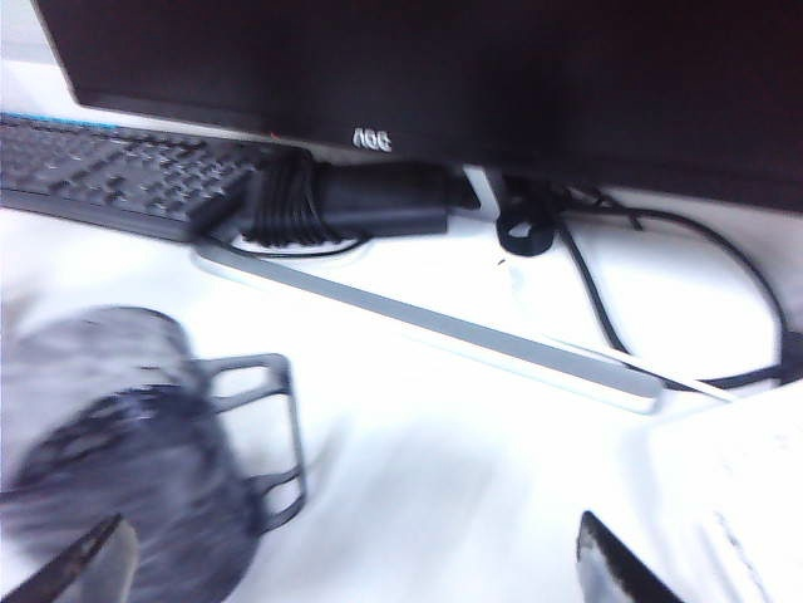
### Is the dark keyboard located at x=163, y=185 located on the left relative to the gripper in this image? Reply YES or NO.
YES

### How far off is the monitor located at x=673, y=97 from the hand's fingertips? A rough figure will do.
I'd put it at 212 millimetres.

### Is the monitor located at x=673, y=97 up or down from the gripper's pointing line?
For pointing at the monitor located at x=673, y=97, the required vertical shift in the gripper's frame is up.

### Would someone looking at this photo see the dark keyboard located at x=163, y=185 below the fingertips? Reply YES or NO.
NO.

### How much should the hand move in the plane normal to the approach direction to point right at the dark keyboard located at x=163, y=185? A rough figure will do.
Move 188 millimetres to the left and 75 millimetres down.

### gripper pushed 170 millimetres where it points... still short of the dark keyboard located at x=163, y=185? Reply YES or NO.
YES

